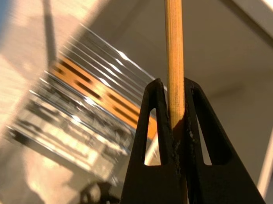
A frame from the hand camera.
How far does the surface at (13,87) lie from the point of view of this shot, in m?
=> About 0.231 m
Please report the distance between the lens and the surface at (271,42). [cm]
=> About 45.2 cm
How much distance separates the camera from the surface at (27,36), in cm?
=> About 24.6 cm
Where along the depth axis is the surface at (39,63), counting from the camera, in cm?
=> About 24.5 cm
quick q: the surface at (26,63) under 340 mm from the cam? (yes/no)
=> Yes
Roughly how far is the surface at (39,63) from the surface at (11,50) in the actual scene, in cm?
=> About 2.6 cm
